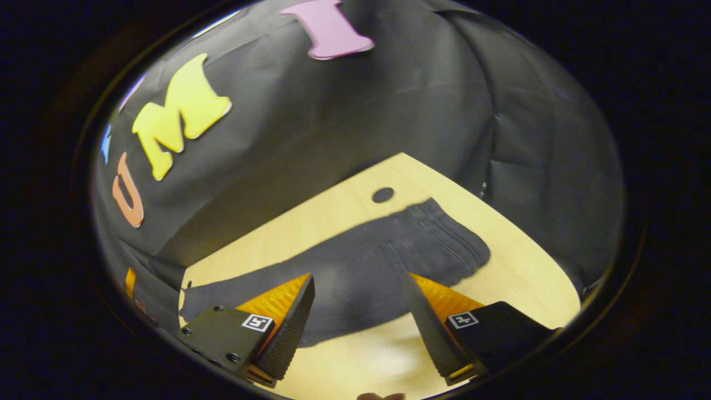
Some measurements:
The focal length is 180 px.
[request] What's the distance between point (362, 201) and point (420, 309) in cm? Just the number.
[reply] 32.7
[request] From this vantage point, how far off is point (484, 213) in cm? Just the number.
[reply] 25.4
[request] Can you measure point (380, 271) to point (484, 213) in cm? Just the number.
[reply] 20.8
